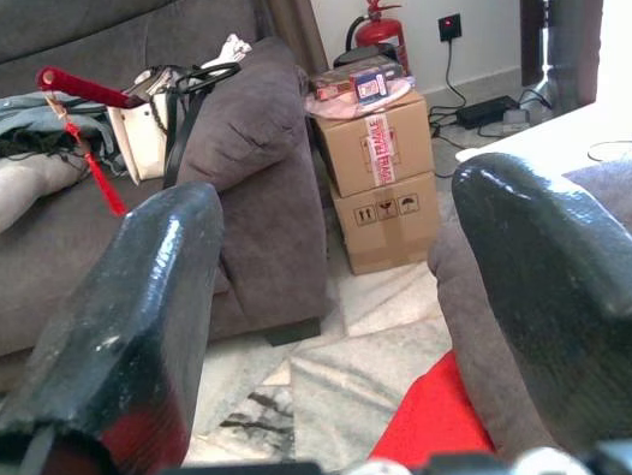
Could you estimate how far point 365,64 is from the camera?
1.170m

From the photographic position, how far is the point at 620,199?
1.237 feet

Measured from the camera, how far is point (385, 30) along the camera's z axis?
1.507 meters

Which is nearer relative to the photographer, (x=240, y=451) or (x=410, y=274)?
(x=240, y=451)

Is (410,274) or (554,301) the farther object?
(410,274)

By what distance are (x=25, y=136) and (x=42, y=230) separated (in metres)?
0.218

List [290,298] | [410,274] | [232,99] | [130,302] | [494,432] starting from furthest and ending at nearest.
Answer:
[410,274]
[290,298]
[232,99]
[494,432]
[130,302]

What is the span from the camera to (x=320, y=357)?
1054 mm

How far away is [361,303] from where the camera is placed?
3.745 ft

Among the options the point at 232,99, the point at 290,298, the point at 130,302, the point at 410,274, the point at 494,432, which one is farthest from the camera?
the point at 410,274

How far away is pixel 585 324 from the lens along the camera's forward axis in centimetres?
6.3

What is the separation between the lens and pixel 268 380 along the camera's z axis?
3.427 feet

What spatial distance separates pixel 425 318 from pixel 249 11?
852 millimetres

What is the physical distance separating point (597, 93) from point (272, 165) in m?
0.649

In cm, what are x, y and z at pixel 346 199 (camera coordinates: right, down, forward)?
(6.8, -8.8, 108.9)

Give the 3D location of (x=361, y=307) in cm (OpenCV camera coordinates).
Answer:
(10.4, 16.1, 113.5)

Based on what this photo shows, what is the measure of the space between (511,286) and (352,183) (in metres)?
0.999

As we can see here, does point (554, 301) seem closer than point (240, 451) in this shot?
Yes

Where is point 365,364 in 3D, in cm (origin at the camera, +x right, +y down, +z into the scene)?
(10.1, 26.0, 100.6)

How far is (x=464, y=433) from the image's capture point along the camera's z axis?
392mm

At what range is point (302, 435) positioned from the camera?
924 mm

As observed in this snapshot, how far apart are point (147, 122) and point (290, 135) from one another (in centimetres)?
31.9

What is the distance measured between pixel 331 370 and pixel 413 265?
34.3 cm
